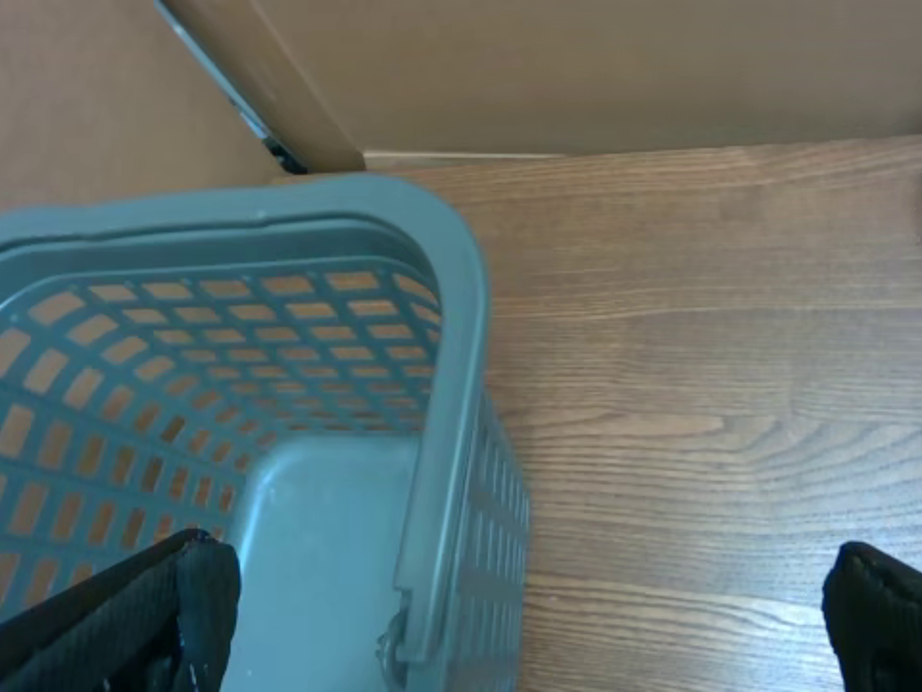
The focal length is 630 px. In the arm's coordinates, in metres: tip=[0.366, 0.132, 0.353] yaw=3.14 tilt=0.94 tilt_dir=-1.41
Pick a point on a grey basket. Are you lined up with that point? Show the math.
Grey basket: pixel (183, 371)
Going straight down, the gripper lands at: (644, 641)
Gap right in the picture: about -0.273 m
Gap up in the picture: about 0.153 m
Picture right, in the arm's axes = (cos(yaw), sin(yaw)) = (cos(3.14), sin(3.14)) = (-1.000, 0.002)
Picture up, in the arm's axes = (-sin(yaw), cos(yaw)) = (-0.002, -1.000)
Move = gap right * picture right + gap up * picture up = -0.273 * (-1.000, 0.002) + 0.153 * (-0.002, -1.000) = (0.273, -0.154) m
Goal = tip + move = (0.366, 0.132) + (0.273, -0.154) = (0.639, -0.022) m
Length of the move = sqrt(0.273^2 + (-0.154)^2) = 0.313 m
Lined up (within 0.02 m)? 0.313 >= 0.02, so no
